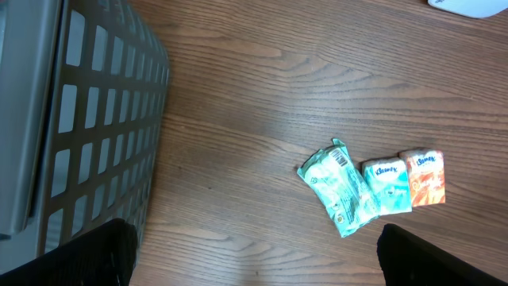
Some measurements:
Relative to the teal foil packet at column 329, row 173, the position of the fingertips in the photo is lower.
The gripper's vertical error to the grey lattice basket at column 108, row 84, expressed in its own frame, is 0.032 meters up.
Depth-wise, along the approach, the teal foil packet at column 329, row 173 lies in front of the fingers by 0.233 meters.
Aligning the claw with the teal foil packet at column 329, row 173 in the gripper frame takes 0.102 meters right and 0.122 meters down.
